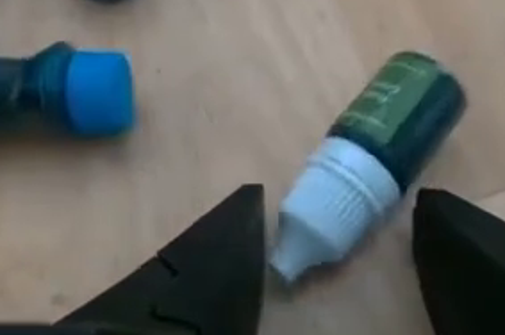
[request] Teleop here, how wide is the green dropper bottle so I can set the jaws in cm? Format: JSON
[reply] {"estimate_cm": 1.7}
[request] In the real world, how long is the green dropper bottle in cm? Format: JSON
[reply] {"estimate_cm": 4.9}
